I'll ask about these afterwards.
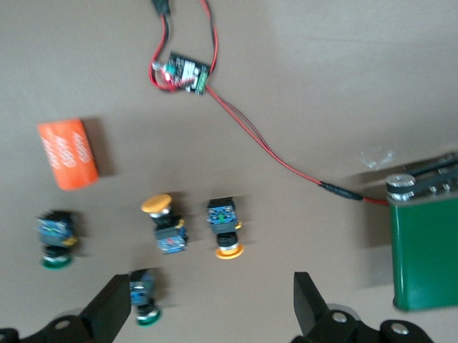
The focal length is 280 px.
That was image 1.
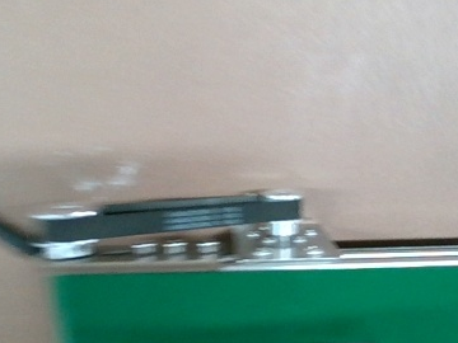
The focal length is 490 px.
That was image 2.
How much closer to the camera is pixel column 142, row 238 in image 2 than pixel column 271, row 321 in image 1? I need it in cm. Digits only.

21.9

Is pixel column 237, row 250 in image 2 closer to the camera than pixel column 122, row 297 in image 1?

no

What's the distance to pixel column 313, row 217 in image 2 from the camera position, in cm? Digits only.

28.6

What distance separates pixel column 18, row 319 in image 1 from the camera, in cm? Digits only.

47.2

